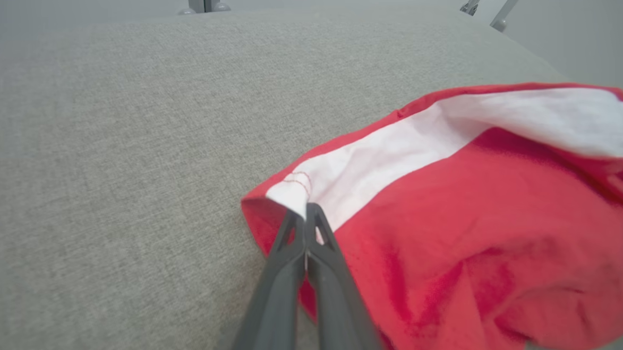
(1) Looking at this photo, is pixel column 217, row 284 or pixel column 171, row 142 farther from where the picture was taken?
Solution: Pixel column 171, row 142 is further.
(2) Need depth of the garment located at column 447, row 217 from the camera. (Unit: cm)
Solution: 12.5 cm, roughly.
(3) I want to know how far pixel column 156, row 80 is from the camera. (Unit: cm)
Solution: It's roughly 17.0 cm from the lens.
